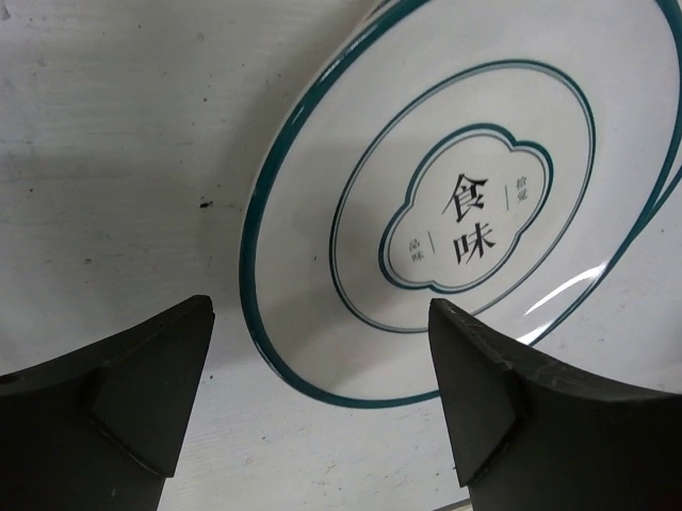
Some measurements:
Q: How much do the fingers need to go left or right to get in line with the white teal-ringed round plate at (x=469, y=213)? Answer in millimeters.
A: right: 62 millimeters
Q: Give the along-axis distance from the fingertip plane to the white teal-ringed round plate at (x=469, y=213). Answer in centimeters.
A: approximately 4.4 centimeters
